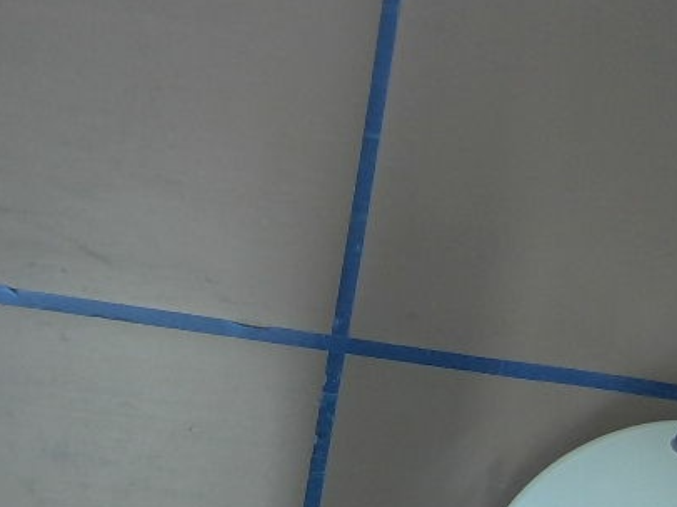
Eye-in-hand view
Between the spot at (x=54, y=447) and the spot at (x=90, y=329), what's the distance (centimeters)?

7.6

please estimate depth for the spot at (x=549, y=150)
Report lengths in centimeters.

44.1

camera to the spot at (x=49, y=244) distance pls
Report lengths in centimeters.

43.3

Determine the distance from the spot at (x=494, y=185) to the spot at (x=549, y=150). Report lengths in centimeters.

3.6

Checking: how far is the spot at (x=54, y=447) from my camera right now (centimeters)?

44.7

